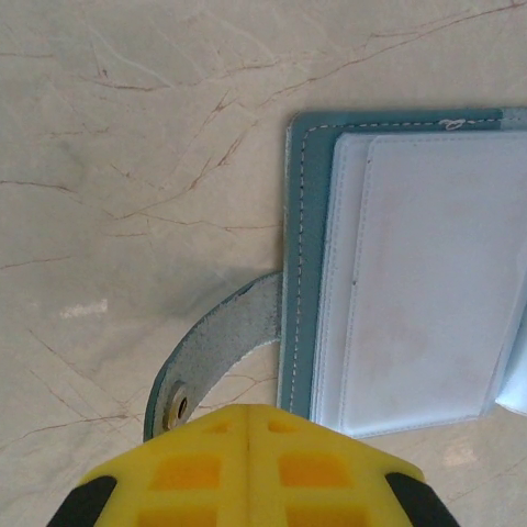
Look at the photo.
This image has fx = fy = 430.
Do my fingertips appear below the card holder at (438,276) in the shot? yes
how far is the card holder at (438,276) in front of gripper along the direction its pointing 0.037 m
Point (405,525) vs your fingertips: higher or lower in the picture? lower
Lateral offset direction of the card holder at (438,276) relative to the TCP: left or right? right
